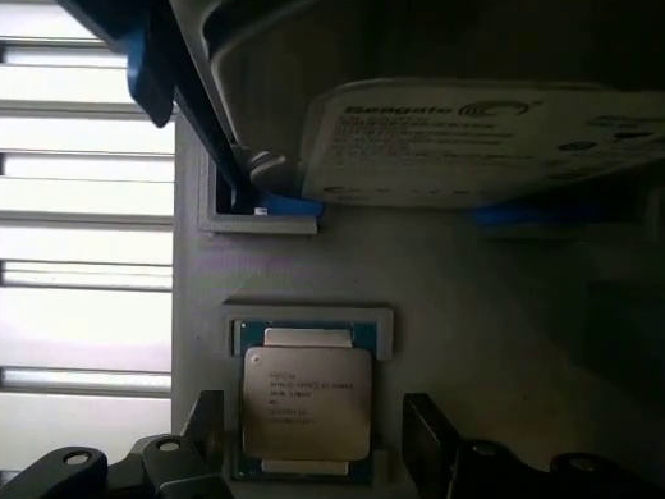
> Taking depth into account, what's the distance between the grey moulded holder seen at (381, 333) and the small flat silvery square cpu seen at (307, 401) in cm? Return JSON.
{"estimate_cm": 3.3}
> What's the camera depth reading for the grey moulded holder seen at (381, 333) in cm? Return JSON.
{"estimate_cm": 16.6}
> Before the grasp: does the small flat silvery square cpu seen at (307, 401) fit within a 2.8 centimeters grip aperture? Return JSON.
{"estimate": false}
